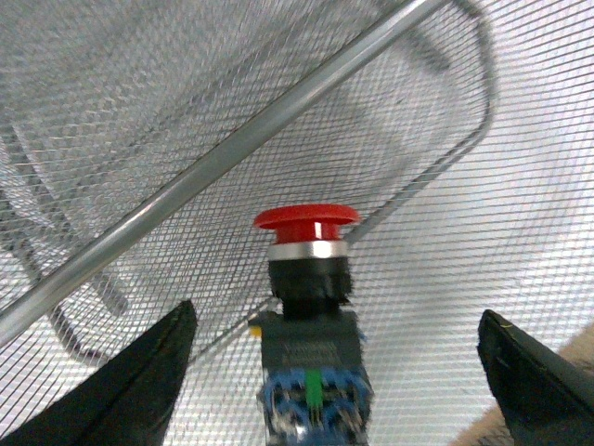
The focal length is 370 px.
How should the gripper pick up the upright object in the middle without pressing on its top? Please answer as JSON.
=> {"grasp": "close the fingers on both sides of the dark body, below the top", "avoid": "pushing down on the top or catching the mesh", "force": "gentle"}
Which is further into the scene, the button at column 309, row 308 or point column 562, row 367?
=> the button at column 309, row 308
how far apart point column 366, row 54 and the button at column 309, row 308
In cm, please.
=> ~8.3cm
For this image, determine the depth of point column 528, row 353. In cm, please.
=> ~8.1cm
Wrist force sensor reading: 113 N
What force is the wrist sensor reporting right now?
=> 113 N
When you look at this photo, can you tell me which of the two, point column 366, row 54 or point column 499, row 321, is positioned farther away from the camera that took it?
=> point column 366, row 54
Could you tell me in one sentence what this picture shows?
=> A close view from a gripper shows a dark object with a round red top against pale metal mesh, with a silvery metal bar running diagonally across and dark gripper tips at the lower edges.
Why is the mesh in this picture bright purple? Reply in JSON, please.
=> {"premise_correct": false, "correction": "The mesh is not purple; it looks pale grey or whitish."}
